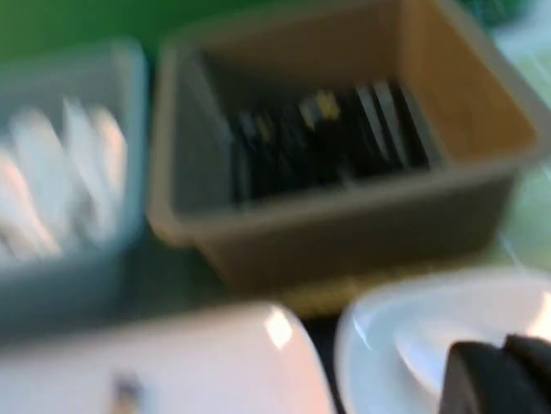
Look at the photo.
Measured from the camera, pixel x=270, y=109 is 24.4 in away.
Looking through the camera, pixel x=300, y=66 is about 23.5 in away.
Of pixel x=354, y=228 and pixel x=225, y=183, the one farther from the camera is pixel x=225, y=183.
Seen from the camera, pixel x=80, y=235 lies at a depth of 20.0 in.
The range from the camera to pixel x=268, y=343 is 16.1 in.
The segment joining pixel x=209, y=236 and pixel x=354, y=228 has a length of 2.9 in.
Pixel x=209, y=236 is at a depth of 15.2 in.
